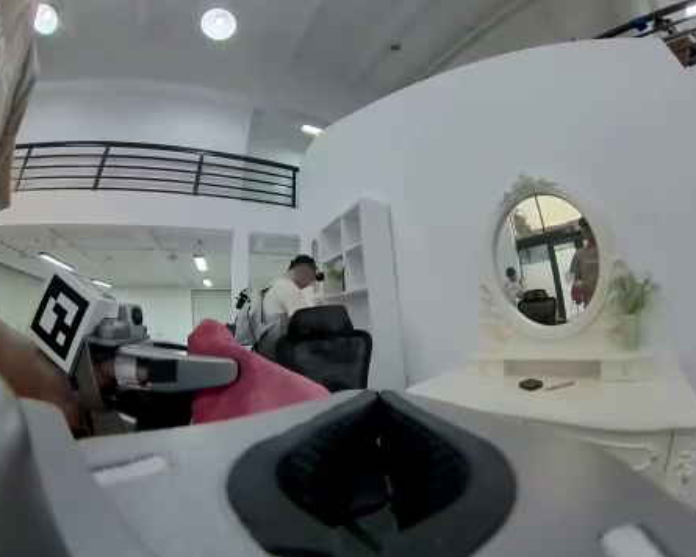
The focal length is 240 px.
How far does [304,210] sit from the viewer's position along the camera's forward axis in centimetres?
333.0

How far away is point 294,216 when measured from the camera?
363.1 cm

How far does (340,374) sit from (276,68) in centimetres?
521.7

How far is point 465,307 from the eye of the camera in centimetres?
118.4

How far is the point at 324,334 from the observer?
1323 millimetres

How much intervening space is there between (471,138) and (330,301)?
1646mm

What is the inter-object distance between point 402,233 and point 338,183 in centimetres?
122.2

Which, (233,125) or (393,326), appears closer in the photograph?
(393,326)

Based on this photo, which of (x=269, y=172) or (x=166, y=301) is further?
(x=166, y=301)

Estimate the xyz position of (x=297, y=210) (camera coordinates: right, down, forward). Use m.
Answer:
(-0.808, -1.075, 3.674)

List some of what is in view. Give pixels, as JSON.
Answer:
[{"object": "oval mirror", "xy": [546, 243]}]

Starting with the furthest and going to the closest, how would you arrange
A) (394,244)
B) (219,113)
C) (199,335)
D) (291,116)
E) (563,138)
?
1. (291,116)
2. (219,113)
3. (394,244)
4. (563,138)
5. (199,335)

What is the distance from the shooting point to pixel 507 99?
2.965 feet

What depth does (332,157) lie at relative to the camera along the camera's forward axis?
8.631ft

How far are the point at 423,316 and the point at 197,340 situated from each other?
141.7 cm

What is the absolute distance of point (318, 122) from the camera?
13.285 feet

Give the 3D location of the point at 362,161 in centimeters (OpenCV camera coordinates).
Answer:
(11.5, -110.8, 210.0)

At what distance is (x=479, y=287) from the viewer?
1.112m
